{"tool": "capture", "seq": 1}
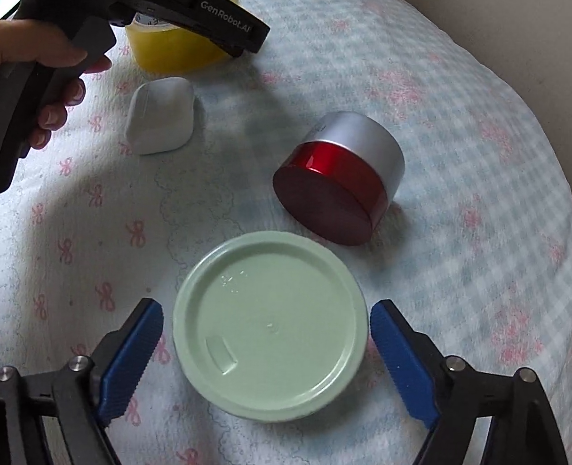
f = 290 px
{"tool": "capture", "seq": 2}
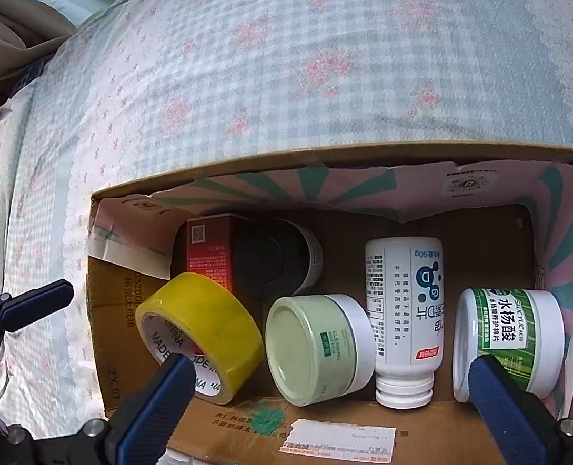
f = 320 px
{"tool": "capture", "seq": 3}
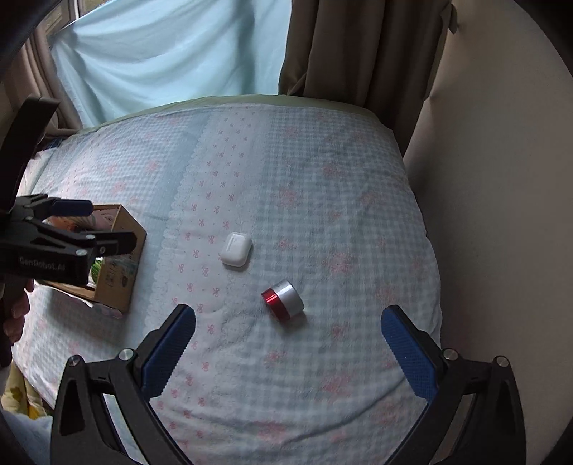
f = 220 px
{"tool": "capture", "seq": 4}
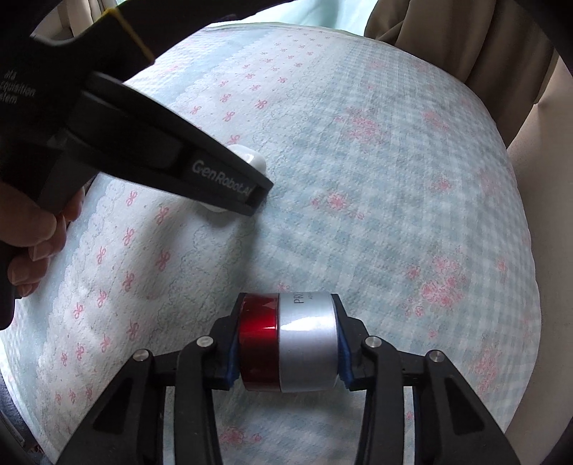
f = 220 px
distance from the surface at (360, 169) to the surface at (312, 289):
10.9 cm.
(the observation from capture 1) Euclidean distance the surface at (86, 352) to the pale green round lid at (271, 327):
10.4 cm.
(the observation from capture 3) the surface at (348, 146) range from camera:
48.4 cm.
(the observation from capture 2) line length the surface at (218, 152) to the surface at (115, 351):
19.3 cm.
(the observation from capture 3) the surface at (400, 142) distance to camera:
65.7 cm.
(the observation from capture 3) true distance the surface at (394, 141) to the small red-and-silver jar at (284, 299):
57.0 cm.
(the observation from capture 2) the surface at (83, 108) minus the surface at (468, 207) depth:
24.5 cm.
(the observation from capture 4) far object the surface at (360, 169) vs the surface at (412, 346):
The surface at (360, 169).
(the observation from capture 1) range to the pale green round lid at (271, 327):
9.8 cm.
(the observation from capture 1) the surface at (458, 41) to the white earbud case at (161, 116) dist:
56.0 cm.
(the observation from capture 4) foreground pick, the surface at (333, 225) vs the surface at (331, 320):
The surface at (331, 320).
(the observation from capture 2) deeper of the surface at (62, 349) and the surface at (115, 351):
The surface at (62, 349).
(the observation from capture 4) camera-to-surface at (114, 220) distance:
16.2 cm.
